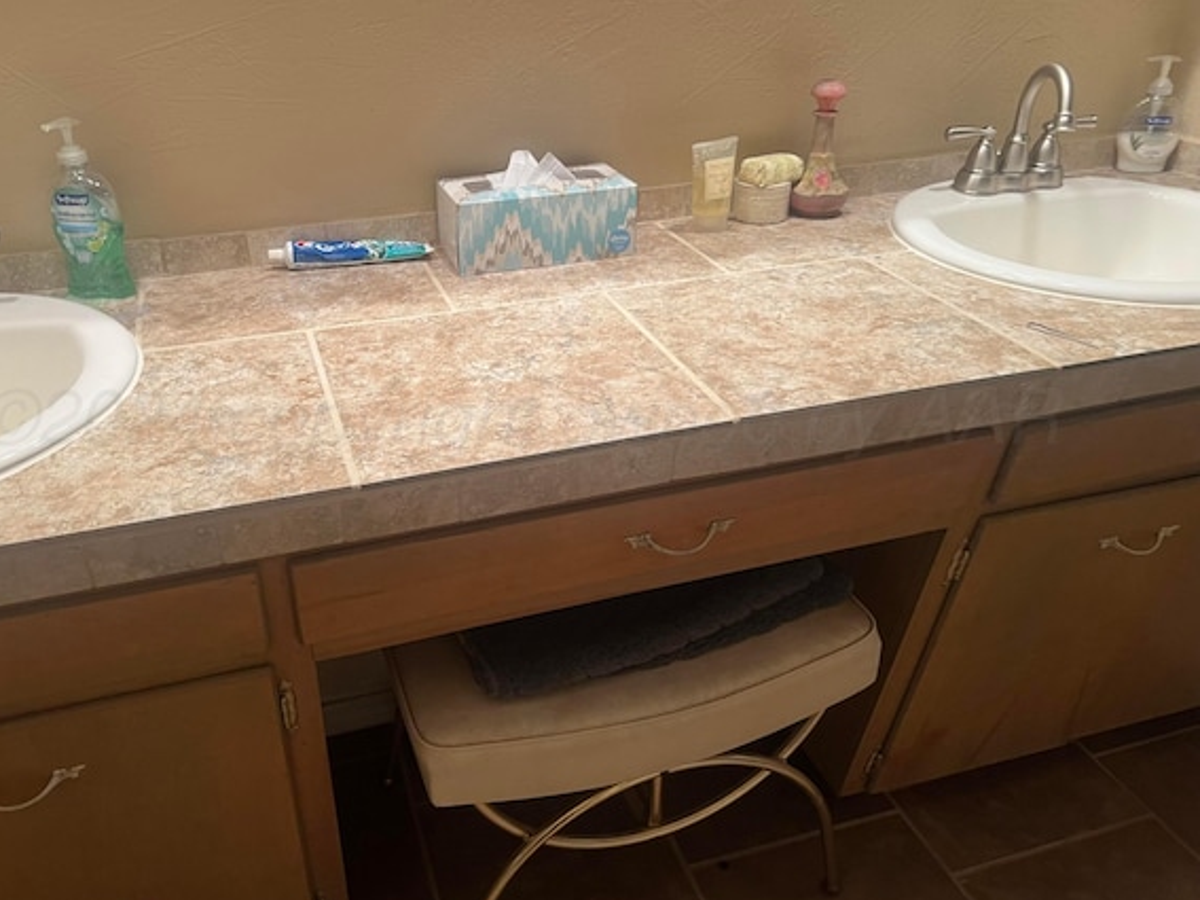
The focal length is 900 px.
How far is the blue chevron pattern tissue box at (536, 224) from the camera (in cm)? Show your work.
Edges: (436, 227), (638, 209)
Physical size ≈ 23.8 cm
Size in pixels = sqrt((638 - 436)^2 + (227 - 209)^2) = 203 px
Depth = focal length * physical size / size in pixels = 900 * 23.8 / 203 = 105.5 cm
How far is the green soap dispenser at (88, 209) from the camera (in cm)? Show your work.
Edges: (65, 117), (103, 300)
Physical size ≈ 20.1 cm
Size in pixels = sqrt((103 - 65)^2 + (300 - 117)^2) = 187 px
Depth = focal length * physical size / size in pixels = 900 * 20.1 / 187 = 96.7 cm
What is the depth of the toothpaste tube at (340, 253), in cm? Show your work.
Edges: (266, 256), (433, 252)
Physical size ≈ 20.0 cm
Size in pixels = sqrt((433 - 266)^2 + (256 - 252)^2) = 167 px
Depth = focal length * physical size / size in pixels = 900 * 20.0 / 167 = 107.8 cm
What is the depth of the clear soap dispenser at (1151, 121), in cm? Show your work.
Edges: (1151, 57), (1151, 174)
Physical size ≈ 17.2 cm
Size in pixels = 174 - 57 = 117 px
Depth = focal length * physical size / size in pixels = 900 * 17.2 / 117 = 132.3 cm
